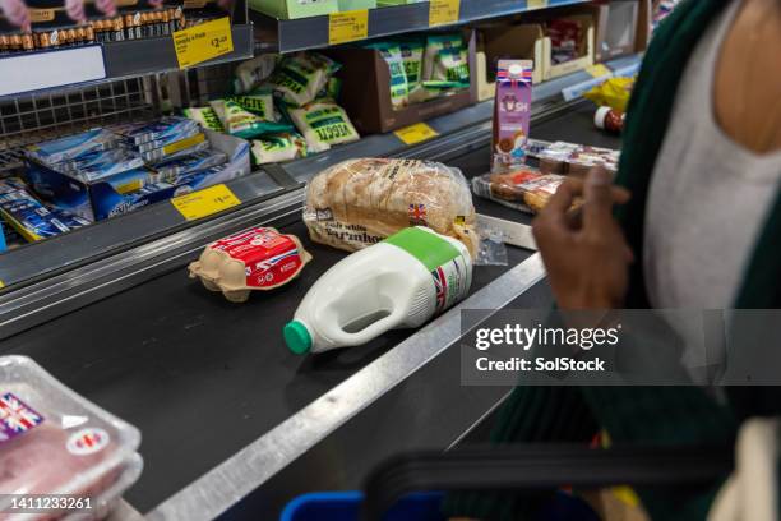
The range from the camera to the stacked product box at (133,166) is 5 ft.
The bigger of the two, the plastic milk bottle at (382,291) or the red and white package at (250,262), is the plastic milk bottle.
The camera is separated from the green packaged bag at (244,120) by 5 ft.
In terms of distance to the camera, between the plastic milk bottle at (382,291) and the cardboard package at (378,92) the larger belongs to the cardboard package.
